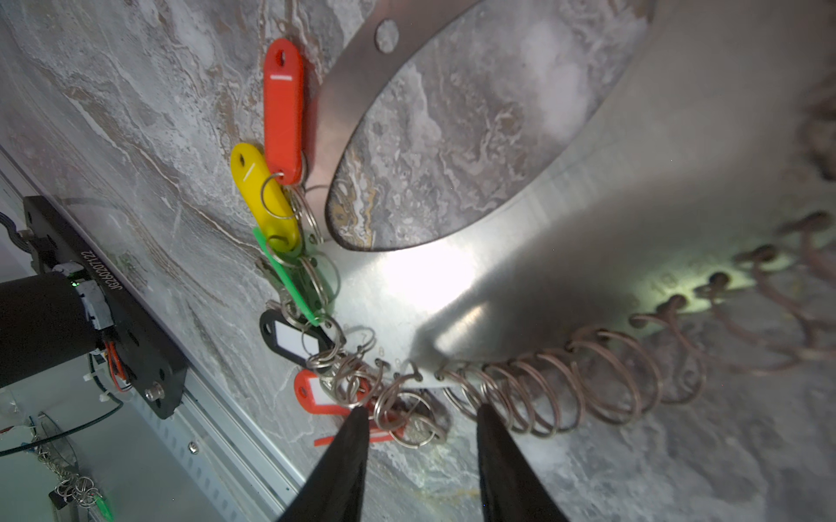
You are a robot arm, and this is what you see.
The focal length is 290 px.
### Looking at the picture, is the green tag @ (285, 278) down or up from the yellow tag @ (248, 164)? Just say which.
down

### In the image, does the orange-red tag @ (283, 60) appear up or down from the green tag @ (285, 278)?
up

